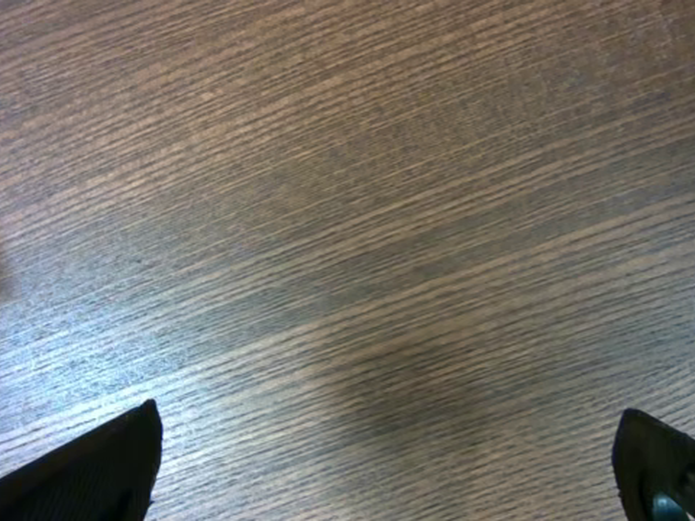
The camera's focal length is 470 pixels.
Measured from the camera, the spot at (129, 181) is 15.7 centimeters away.
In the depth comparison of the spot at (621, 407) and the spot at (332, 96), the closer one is the spot at (621, 407).
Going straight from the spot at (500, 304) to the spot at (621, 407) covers 4.5 centimeters.
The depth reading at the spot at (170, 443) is 14.8 centimeters.
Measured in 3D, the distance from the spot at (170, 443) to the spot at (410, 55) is 14.1 centimeters.
